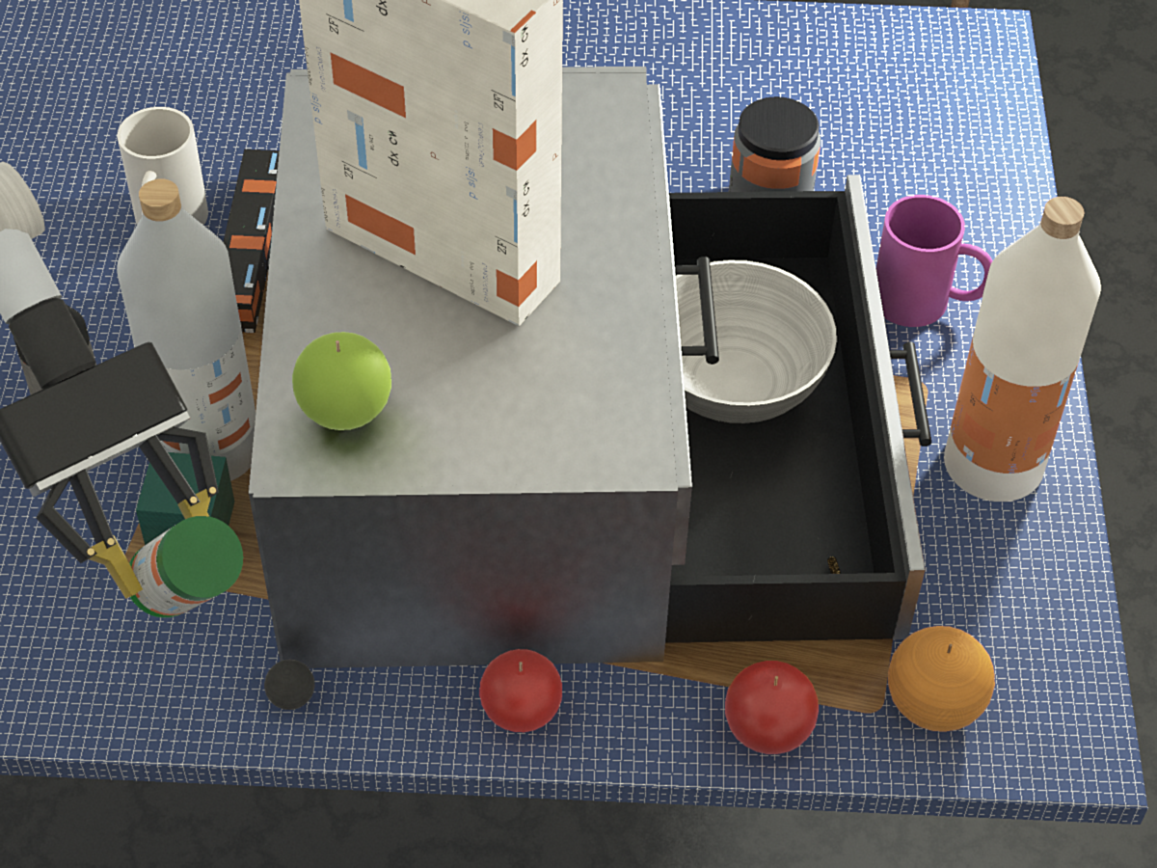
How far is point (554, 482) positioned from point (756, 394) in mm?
386

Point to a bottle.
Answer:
(1023, 358)

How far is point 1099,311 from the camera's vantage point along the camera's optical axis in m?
3.065

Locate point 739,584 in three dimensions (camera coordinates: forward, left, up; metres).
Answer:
(1.608, -0.126, -0.119)

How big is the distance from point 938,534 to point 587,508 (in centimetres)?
39.3

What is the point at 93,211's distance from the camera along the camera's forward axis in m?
1.981

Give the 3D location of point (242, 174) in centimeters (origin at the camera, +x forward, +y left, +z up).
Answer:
(195.9, 32.2, 24.9)

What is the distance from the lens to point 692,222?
1898 millimetres

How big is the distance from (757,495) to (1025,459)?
228mm

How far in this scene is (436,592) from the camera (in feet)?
5.185

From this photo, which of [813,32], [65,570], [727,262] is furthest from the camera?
[813,32]

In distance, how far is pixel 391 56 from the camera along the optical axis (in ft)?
4.757

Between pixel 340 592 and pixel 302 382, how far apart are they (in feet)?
0.613

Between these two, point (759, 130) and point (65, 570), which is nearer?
point (65, 570)

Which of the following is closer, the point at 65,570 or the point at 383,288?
the point at 383,288

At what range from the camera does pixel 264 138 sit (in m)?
2.048

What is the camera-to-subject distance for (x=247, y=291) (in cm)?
186.3

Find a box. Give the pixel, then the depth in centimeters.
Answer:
[252, 231], 191.1 centimeters

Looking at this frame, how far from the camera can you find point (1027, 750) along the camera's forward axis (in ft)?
5.317
